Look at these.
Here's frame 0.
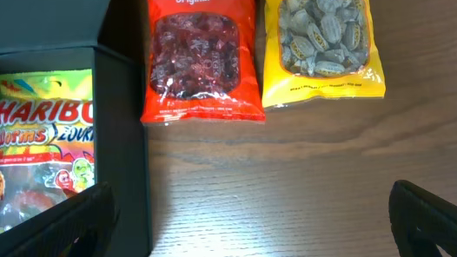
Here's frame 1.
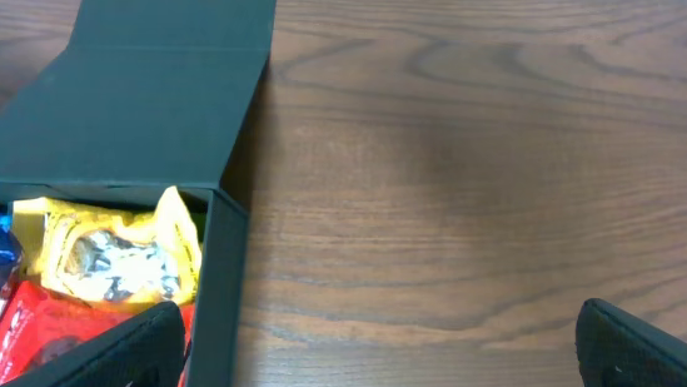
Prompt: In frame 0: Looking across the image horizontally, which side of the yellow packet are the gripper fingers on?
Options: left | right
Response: left

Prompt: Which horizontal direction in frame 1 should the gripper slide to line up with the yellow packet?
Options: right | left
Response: left

